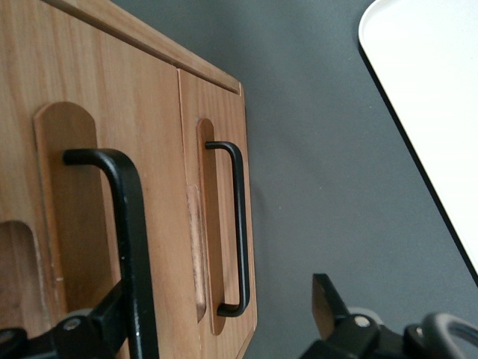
For alignment with the handle located at (226, 310), how much vertical motion in the tool frame does the gripper need? 4 inches down
Is the gripper going to be short of the handle located at (226, 310) even after moving 10 inches in the direction it points? Reply YES or NO. NO
